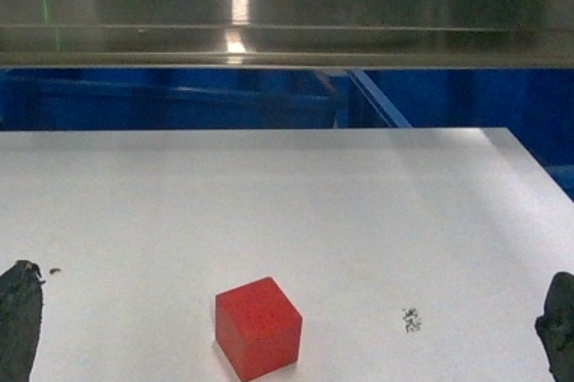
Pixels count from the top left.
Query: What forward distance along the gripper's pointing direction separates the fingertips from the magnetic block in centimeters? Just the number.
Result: 15
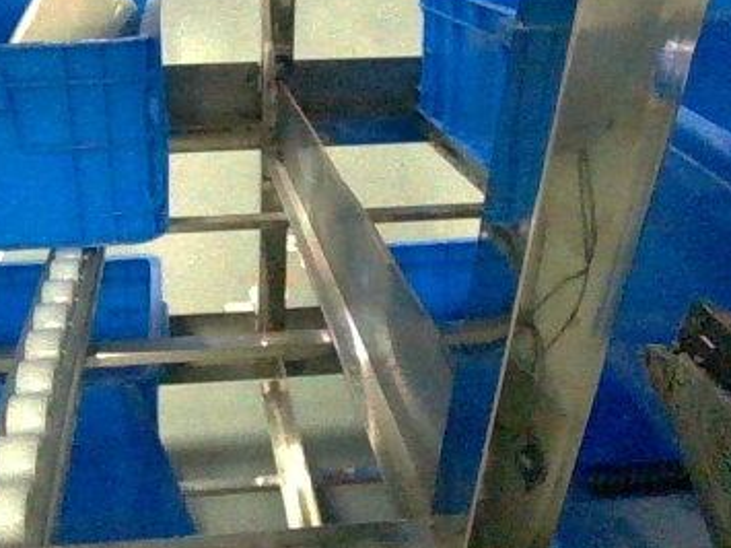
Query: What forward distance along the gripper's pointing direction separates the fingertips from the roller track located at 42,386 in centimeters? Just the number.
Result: 29
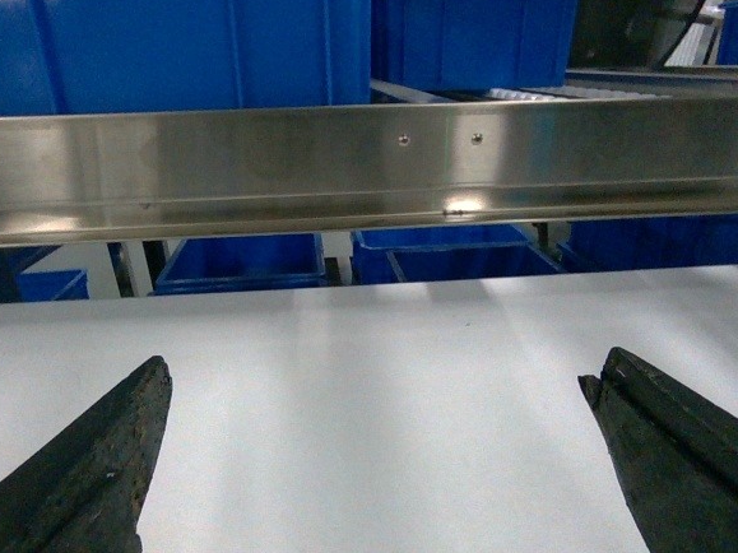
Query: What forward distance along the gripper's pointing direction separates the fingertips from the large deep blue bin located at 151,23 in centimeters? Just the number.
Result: 33
